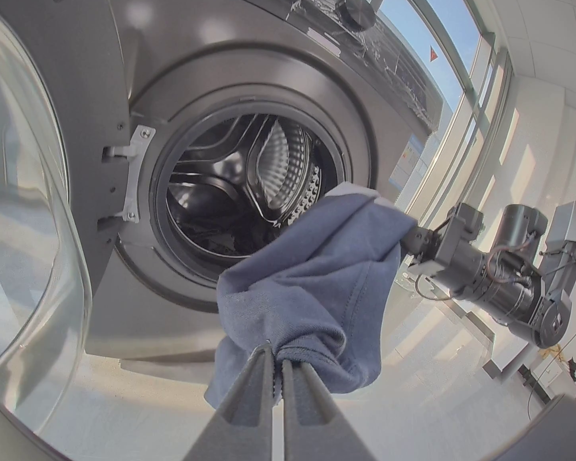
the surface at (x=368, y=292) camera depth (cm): 13.4
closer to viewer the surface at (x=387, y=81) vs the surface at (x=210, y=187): surface at (x=387, y=81)
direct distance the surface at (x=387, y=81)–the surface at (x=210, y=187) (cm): 47.4
